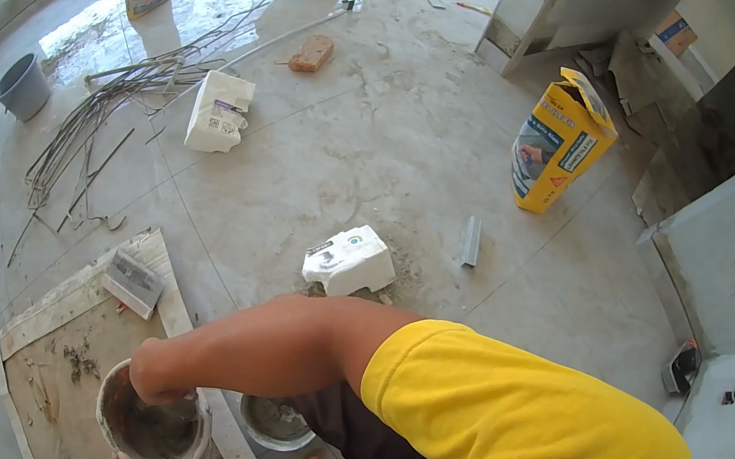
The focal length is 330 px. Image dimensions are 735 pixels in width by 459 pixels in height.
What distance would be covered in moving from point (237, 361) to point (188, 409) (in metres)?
0.419

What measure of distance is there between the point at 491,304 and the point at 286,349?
2.445 feet

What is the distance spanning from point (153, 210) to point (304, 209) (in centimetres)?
45.3

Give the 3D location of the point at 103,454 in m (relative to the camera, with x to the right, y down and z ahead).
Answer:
(-0.685, 0.569, 0.496)

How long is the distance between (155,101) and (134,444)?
3.620ft

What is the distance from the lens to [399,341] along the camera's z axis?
0.729 feet

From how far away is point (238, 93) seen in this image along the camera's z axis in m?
0.906

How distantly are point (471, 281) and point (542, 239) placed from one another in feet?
1.055

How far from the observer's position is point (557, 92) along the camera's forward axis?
0.687 meters

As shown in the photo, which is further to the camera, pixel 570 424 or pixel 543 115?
pixel 543 115

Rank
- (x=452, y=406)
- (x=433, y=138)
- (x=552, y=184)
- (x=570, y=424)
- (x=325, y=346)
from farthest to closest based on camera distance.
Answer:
(x=433, y=138)
(x=552, y=184)
(x=325, y=346)
(x=452, y=406)
(x=570, y=424)

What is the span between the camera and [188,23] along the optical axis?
45.40 inches

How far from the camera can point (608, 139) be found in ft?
2.256

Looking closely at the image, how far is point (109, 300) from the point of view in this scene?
2.198 feet

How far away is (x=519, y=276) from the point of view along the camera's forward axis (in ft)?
2.995

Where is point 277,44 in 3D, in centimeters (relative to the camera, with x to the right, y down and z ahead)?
(-35.0, -75.1, 114.8)

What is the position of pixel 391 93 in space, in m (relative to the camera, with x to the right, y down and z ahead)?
(0.088, -0.483, 1.109)

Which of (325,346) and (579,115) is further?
(579,115)

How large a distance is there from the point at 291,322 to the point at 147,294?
0.625 m

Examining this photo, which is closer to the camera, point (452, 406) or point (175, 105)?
point (452, 406)

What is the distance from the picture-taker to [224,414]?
61.0cm

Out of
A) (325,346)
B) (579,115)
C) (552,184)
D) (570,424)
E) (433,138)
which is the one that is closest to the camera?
(570,424)

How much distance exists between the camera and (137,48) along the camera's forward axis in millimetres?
1065
